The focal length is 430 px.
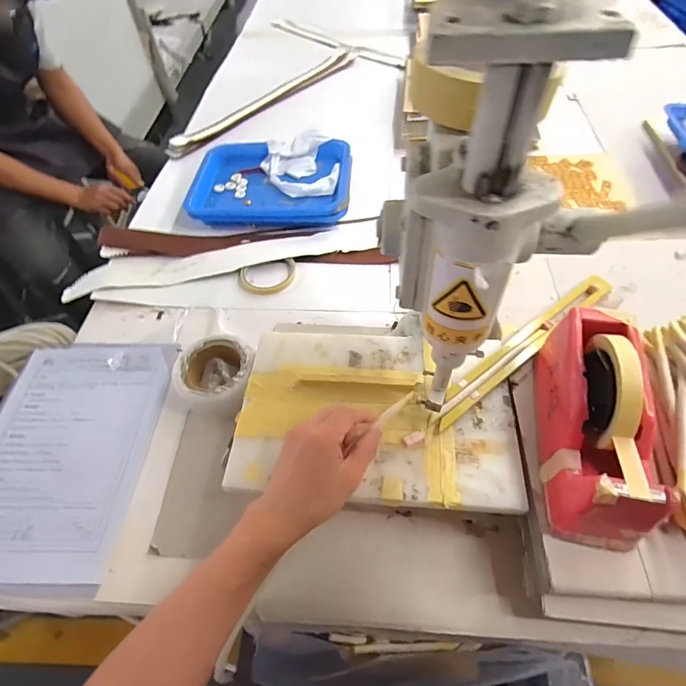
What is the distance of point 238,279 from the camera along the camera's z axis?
666 mm

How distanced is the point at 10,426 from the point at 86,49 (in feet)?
5.60

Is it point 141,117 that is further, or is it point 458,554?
point 141,117

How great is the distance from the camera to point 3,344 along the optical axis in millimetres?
807

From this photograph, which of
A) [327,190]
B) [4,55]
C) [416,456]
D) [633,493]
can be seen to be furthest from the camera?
[4,55]

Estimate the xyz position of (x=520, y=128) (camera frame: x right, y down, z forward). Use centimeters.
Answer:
(8.9, -10.7, 21.3)

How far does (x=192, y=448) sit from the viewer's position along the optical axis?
51.2 centimetres

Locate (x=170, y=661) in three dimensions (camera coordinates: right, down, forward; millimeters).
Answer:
(-129, 238, 319)

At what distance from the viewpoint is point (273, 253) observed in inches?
27.15

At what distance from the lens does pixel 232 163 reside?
804 millimetres

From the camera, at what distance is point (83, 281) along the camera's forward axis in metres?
0.67

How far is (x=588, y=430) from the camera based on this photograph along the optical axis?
0.38 metres

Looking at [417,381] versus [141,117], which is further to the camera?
[141,117]

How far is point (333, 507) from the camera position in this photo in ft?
1.25

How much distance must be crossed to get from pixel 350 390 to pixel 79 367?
38.3cm

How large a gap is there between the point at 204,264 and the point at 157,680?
535 millimetres

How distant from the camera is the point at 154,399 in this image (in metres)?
0.55

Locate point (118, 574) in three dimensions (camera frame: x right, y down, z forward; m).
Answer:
(-0.228, 0.235, 0.434)

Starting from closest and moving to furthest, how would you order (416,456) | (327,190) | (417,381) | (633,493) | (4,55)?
(633,493) → (416,456) → (417,381) → (327,190) → (4,55)

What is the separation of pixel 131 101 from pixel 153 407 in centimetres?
184.0

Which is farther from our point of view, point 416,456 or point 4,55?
point 4,55

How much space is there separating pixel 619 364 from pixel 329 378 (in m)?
0.28

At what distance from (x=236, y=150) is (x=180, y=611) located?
750 mm
